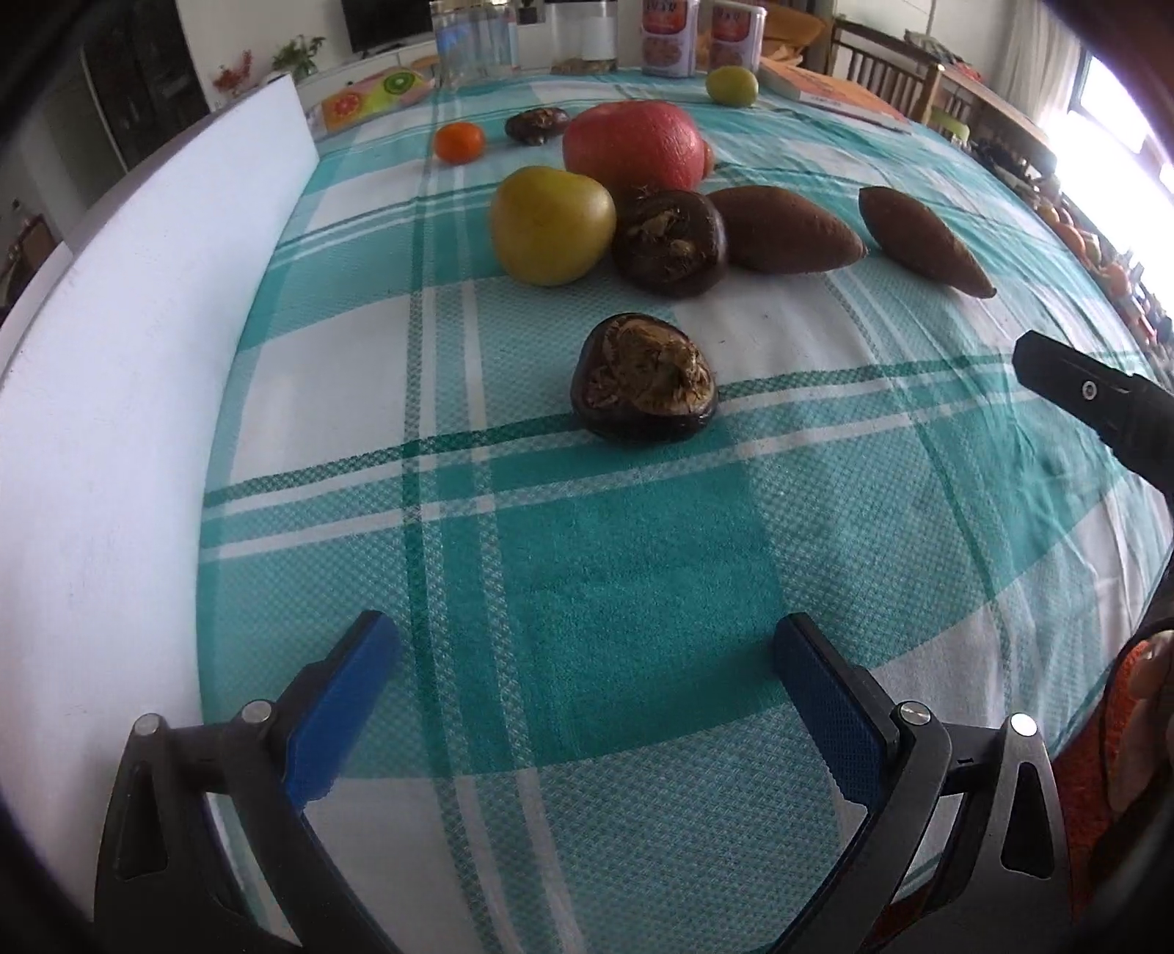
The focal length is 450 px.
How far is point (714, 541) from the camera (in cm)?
11.9
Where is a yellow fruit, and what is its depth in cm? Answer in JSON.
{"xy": [552, 220], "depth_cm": 13.4}
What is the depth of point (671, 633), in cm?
10.9
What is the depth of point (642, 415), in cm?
11.9
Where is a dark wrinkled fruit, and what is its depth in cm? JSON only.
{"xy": [642, 385], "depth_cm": 11.8}
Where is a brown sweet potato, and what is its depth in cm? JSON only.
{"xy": [776, 233], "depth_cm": 14.8}
